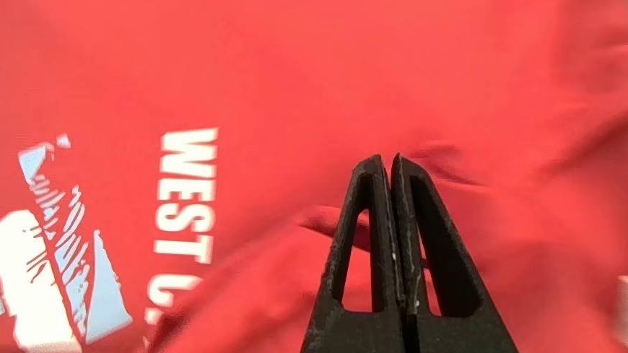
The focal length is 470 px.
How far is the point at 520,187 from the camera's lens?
19.3cm

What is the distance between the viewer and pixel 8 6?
0.787 ft

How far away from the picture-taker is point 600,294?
0.184m

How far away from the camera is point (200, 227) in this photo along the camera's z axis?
212mm

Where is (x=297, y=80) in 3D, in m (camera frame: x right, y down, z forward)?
(-0.007, -0.044, 0.217)

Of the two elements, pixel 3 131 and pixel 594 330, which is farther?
pixel 3 131

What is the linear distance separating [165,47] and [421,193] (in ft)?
0.546

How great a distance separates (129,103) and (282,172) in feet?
0.267

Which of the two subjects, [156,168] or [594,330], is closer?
[594,330]

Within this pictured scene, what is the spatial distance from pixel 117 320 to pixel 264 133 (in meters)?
0.104

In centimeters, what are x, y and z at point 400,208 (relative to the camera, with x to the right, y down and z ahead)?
(2.0, 0.7, 10.4)

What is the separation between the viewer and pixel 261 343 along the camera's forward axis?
196mm

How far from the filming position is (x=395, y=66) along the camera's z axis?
0.211 meters

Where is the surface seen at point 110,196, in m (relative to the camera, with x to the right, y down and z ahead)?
(-0.092, 0.009, 0.219)

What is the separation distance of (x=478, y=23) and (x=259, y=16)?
10.2cm

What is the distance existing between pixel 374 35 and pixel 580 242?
0.130 metres

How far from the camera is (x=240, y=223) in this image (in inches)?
8.25

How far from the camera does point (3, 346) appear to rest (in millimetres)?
209

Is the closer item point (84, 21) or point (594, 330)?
point (594, 330)

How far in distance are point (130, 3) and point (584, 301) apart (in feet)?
0.809

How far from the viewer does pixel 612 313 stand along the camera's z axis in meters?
0.182
